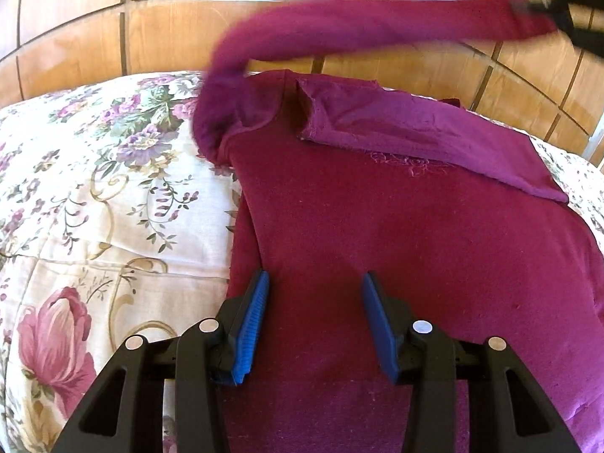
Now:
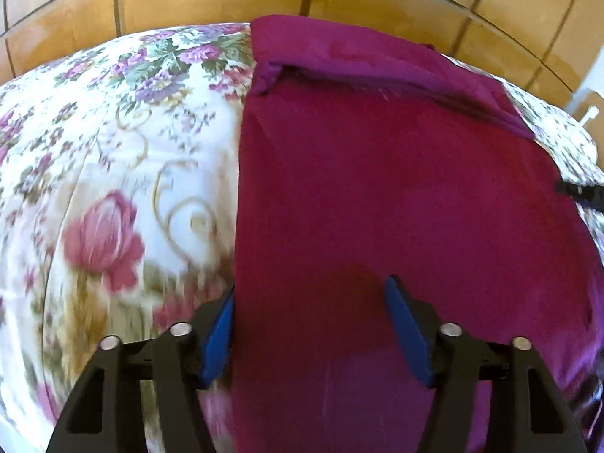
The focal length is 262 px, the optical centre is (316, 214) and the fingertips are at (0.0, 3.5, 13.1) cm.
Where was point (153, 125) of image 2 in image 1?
[126, 199]
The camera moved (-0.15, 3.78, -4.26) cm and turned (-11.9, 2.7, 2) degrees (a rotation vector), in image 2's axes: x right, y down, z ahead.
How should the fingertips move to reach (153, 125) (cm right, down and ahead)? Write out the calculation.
In image 1: (126, 199)
Lens distortion: large, but it mostly cancels out here
Corrected for the turn = (126, 199) rotated by (11.9, -2.7, -2) degrees = (98, 149)
Disparity in x = 98 - 153 = -55 px
Pixels from centre = 98 - 316 = -218 px
Depth = (focal length * move right - pixels from centre * move ahead) / disparity = (262 * (-0.15) - (-218) * (-4.26)) / (-55) = (-39.3 - 928.68) / (-55) = -967.98 / (-55) = 17.6 cm
Right of the camera ≈ -13.5 cm
Down from the camera ≈ -7.4 cm
Offset = (right, down, depth) - fingertips = (-13.5, -7.4, 17.6) - (0.0, 3.5, 13.1) = (-13.5, -10.9, 4.5) cm
Would the fingertips close on that exact spot? no
